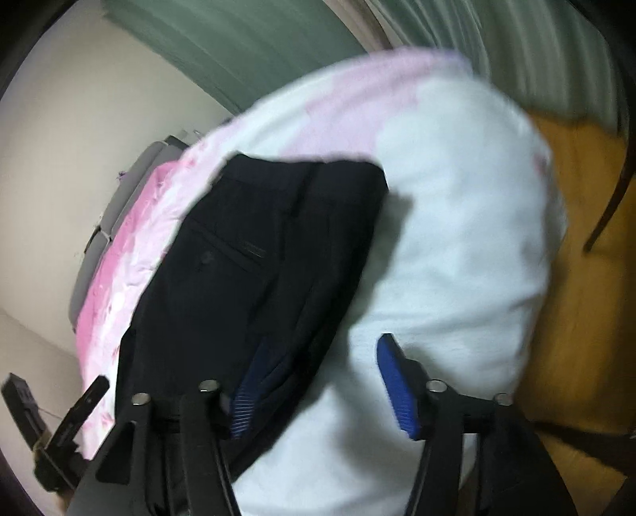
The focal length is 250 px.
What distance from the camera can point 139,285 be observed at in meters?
0.435

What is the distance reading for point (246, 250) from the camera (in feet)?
0.613

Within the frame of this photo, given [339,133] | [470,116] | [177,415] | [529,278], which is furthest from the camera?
[339,133]

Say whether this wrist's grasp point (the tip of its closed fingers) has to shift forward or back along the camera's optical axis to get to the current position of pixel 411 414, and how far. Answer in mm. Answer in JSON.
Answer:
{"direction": "back", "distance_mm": 65}

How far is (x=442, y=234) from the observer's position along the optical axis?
0.424 ft

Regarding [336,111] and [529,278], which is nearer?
[529,278]

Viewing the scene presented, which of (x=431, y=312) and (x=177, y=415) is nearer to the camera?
(x=177, y=415)

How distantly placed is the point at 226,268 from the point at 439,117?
22.1 cm

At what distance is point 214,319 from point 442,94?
0.289 metres

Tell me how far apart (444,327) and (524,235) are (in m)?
0.072

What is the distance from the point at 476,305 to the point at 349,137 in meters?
0.175

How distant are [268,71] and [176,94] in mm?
1046

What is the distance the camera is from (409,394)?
0.228 feet

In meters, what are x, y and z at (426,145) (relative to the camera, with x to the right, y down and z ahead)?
(0.081, -0.097, 0.154)

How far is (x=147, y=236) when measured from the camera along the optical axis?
54.4cm

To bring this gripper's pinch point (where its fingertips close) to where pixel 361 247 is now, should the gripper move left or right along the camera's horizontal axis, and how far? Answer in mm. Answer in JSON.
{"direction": "right", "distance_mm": 23}

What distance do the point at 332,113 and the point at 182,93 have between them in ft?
7.558

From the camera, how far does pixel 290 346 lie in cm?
12.7

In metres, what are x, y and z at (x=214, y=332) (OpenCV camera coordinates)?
(-0.083, 0.047, 0.175)

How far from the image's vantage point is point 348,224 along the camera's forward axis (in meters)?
0.139

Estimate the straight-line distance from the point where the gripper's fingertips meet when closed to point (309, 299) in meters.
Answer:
0.024

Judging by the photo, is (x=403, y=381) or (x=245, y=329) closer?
(x=403, y=381)

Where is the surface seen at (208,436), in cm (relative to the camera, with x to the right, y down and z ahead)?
(-3.0, 4.4, 5.0)

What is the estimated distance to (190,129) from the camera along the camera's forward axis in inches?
67.14

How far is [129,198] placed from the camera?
138.0 centimetres

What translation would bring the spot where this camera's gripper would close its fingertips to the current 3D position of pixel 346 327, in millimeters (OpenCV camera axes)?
(15, -4, 13)

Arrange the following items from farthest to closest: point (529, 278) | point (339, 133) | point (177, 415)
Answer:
point (339, 133) → point (529, 278) → point (177, 415)
